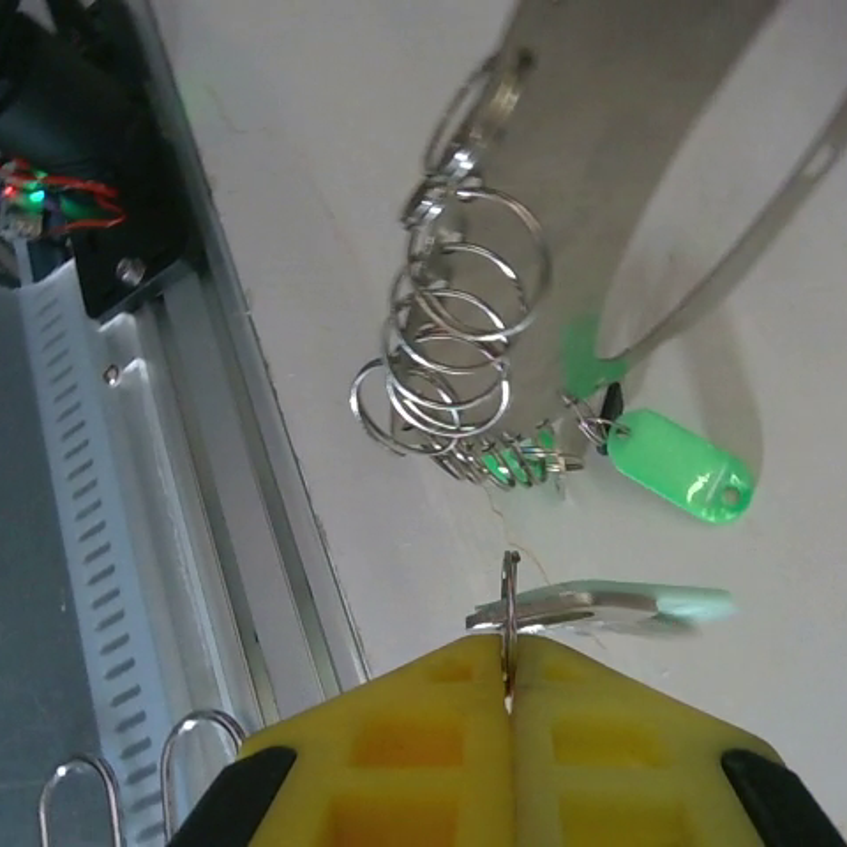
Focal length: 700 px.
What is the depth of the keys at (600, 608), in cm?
21.9
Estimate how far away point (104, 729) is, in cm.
29.1
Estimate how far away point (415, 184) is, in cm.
29.3
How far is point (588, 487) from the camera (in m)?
0.238
